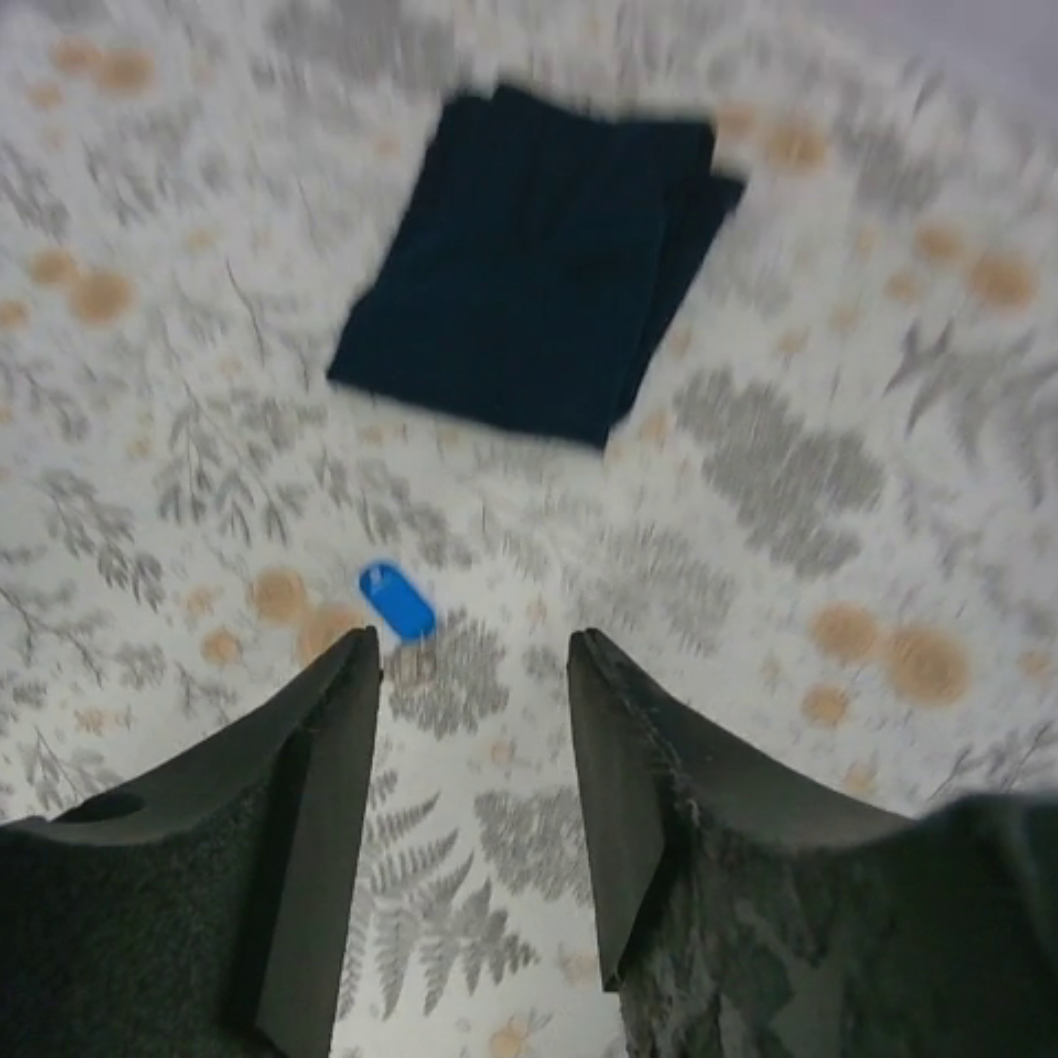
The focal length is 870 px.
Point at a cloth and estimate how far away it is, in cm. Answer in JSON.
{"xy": [538, 265], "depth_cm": 46.2}
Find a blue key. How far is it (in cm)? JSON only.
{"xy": [397, 598], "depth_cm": 42.8}
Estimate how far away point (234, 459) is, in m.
0.467
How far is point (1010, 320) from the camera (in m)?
0.483
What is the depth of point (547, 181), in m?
0.488
